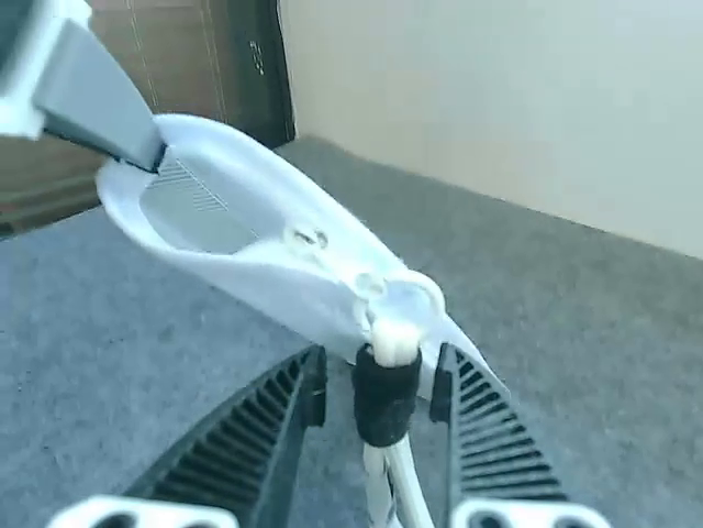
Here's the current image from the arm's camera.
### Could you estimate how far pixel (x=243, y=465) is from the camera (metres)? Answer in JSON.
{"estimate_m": 0.086}

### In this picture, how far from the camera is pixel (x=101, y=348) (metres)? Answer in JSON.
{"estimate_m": 0.362}

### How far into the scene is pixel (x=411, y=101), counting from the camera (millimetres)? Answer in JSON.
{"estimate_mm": 567}

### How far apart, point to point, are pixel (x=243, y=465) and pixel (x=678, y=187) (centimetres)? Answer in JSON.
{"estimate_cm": 43.9}

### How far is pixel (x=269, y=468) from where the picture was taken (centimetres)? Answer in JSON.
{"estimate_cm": 8.7}

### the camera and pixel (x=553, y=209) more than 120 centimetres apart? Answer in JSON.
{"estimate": false}

